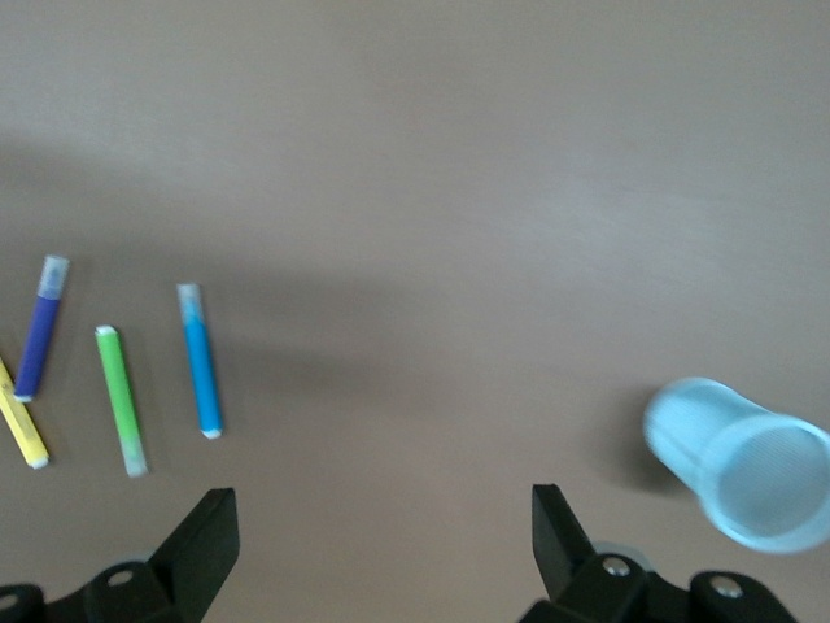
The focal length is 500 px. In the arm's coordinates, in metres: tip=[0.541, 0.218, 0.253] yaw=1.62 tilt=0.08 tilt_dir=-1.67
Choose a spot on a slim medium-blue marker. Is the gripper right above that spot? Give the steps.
Slim medium-blue marker: at (188, 291)
Where the gripper would land: (427, 353)
Gap right in the picture ≈ -0.198 m
Gap up in the picture ≈ 0.054 m
Picture right, in the arm's axes = (cos(yaw), sin(yaw)) = (cos(1.62), sin(1.62)) = (-0.049, 0.999)
Picture up, in the arm's axes = (-sin(yaw), cos(yaw)) = (-0.999, -0.049)
Move = gap right * picture right + gap up * picture up = -0.198 * (-0.049, 0.999) + 0.054 * (-0.999, -0.049) = (-0.044, -0.200) m
Goal = tip + move = (0.541, 0.218) + (-0.044, -0.200) = (0.497, 0.018) m
Length of the move = sqrt((-0.044)^2 + (-0.200)^2) = 0.205 m
Lined up (within 0.02 m)? 0.205 >= 0.02, so no
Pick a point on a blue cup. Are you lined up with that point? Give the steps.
Blue cup: at (773, 492)
Where the gripper would land: (427, 353)
Gap right in the picture ≈ 0.246 m
Gap up in the picture ≈ -0.089 m
Picture right, in the arm's axes = (cos(yaw), sin(yaw)) = (cos(1.62), sin(1.62)) = (-0.049, 0.999)
Picture up, in the arm's axes = (-sin(yaw), cos(yaw)) = (-0.999, -0.049)
Move = gap right * picture right + gap up * picture up = 0.246 * (-0.049, 0.999) + (-0.089) * (-0.999, -0.049) = (0.077, 0.250) m
Goal = tip + move = (0.541, 0.218) + (0.077, 0.250) = (0.618, 0.468) m
Length of the move = sqrt(0.077^2 + 0.250^2) = 0.262 m
Lined up (within 0.02 m)? 0.262 >= 0.02, so no
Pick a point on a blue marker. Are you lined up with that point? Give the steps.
Blue marker: at (56, 266)
Where the gripper would land: (427, 353)
Gap right in the picture ≈ -0.313 m
Gap up in the picture ≈ 0.076 m
Picture right, in the arm's axes = (cos(yaw), sin(yaw)) = (cos(1.62), sin(1.62)) = (-0.049, 0.999)
Picture up, in the arm's axes = (-sin(yaw), cos(yaw)) = (-0.999, -0.049)
Move = gap right * picture right + gap up * picture up = -0.313 * (-0.049, 0.999) + 0.076 * (-0.999, -0.049) = (-0.061, -0.316) m
Goal = tip + move = (0.541, 0.218) + (-0.061, -0.316) = (0.480, -0.098) m
Length of the move = sqrt((-0.061)^2 + (-0.316)^2) = 0.322 m
Lined up (within 0.02 m)? 0.322 >= 0.02, so no
